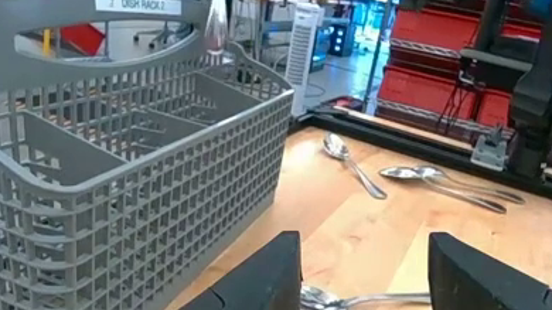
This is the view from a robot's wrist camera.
Seen from the camera, the spot at (x=466, y=170) lies at a depth of 71 cm.
Relative to the spot at (x=200, y=146), the spot at (x=387, y=72) is further back by 233 cm.
Out of the spot at (x=428, y=302) and the spot at (x=72, y=286), the one further from the camera is the spot at (x=428, y=302).
